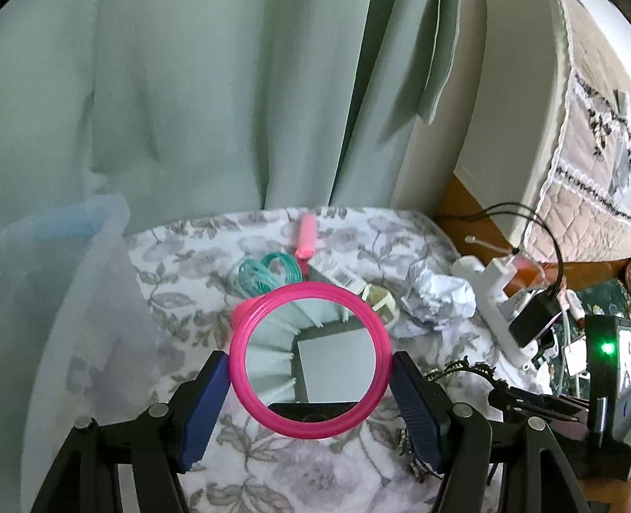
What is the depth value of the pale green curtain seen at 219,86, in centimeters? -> 29.4 centimeters
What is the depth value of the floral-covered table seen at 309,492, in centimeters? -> 17.0 centimeters
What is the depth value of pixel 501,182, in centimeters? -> 33.0 centimeters
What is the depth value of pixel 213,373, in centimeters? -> 9.2 centimeters
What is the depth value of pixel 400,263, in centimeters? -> 39.9 centimeters
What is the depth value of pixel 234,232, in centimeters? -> 41.9 centimeters
